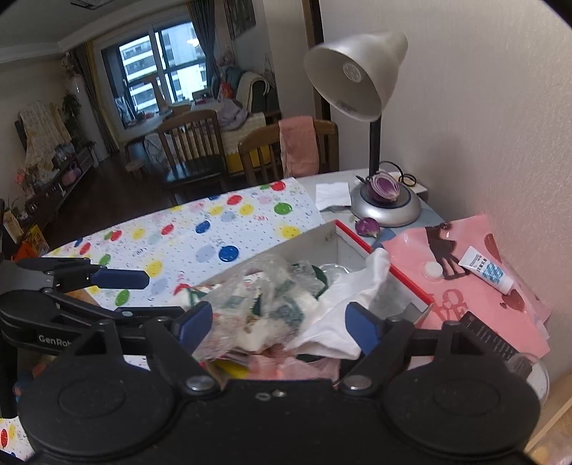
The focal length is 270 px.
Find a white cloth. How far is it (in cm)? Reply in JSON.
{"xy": [334, 194], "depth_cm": 64.0}
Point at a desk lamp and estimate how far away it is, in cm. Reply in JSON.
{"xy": [352, 71], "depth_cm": 31.6}
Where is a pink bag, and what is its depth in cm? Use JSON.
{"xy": [455, 236], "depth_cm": 44.0}
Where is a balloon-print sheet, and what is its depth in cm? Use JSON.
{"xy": [185, 244], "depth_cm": 58.7}
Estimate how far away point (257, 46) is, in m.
1.935
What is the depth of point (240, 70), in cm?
267.4
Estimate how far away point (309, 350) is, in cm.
23.6
